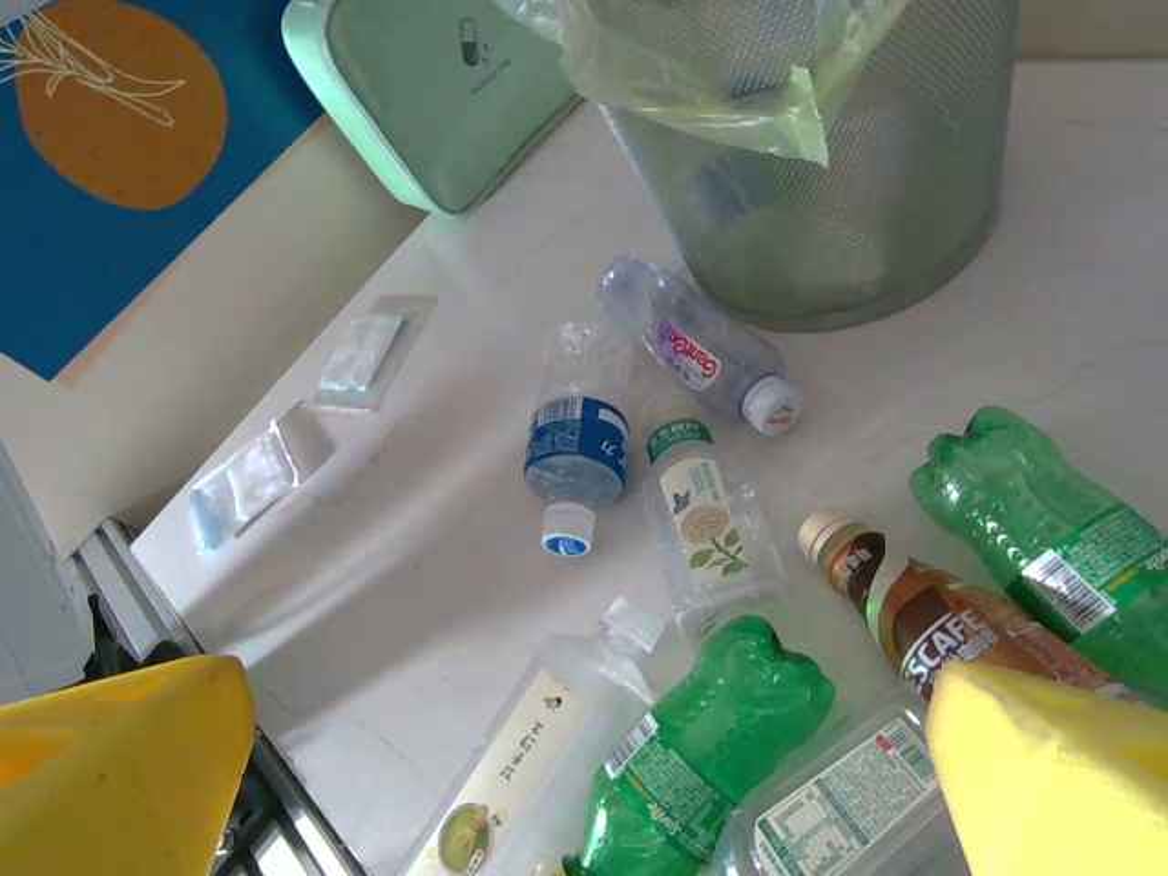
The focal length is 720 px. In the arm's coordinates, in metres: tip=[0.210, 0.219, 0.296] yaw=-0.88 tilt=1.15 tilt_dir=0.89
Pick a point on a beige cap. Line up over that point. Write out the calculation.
Beige cap: at (816, 530)
Going straight down, the gripper lands: below the image
Error right in the image ≈ 0.019 m
Error up in the image ≈ 0.154 m
Image right, in the arm's axes = (cos(yaw), sin(yaw)) = (cos(-0.88), sin(-0.88)) = (0.637, -0.771)
Image up, in the arm's axes = (-sin(yaw), cos(yaw)) = (0.771, 0.637)
Move = error right × image right + error up × image up = 0.019 × (0.637, -0.771) + 0.154 × (0.771, 0.637) = (0.131, 0.083) m
Target = tip + move = (0.210, 0.219) + (0.131, 0.083) = (0.341, 0.302) m
Distance to move = √(0.131² + 0.083²) = 0.155 m
Lined up before moving (within 0.02 m)? 0.155 ≥ 0.02, so no
